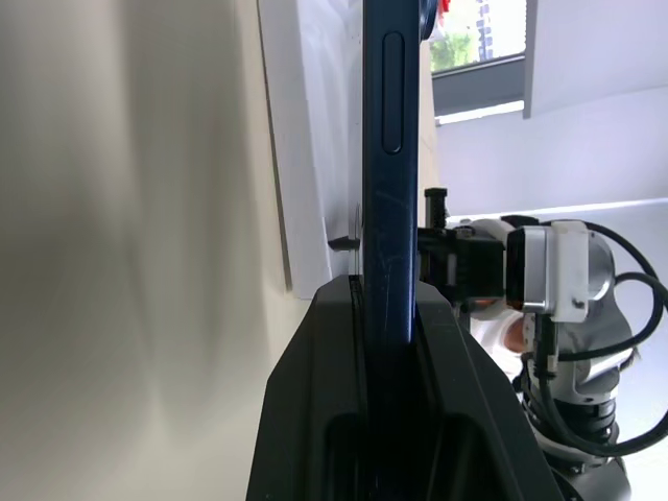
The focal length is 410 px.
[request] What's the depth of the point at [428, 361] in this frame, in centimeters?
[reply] 6.4
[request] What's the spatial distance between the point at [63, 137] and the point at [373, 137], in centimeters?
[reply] 8.0
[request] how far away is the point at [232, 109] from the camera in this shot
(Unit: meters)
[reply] 0.163
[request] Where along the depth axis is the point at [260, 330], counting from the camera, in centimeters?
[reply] 17.4
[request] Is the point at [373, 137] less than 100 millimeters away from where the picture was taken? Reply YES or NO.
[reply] YES
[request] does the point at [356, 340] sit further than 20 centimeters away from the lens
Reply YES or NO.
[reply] NO
